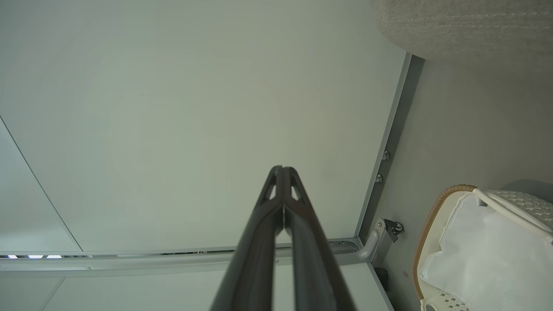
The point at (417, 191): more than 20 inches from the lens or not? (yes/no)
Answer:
yes
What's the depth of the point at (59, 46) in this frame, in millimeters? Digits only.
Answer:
485
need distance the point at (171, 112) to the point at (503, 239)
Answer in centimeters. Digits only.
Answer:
79.2
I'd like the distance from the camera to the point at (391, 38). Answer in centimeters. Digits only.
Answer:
30.2
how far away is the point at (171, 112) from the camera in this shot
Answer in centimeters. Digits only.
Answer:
59.6
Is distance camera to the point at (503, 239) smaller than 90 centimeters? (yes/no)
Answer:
yes
